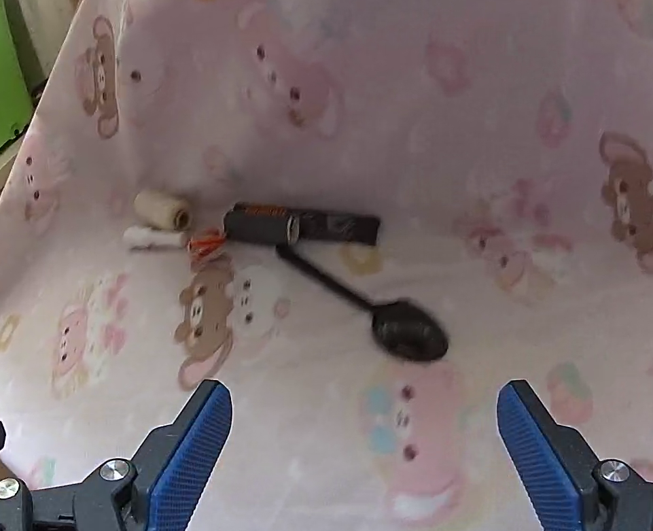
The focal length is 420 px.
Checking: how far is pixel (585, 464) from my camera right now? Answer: About 66 mm
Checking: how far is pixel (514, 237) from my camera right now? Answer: About 222 mm
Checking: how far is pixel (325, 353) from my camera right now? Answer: About 194 mm
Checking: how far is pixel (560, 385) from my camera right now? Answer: About 159 mm
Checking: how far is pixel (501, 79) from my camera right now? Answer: About 172 mm
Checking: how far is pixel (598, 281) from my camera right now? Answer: About 193 mm
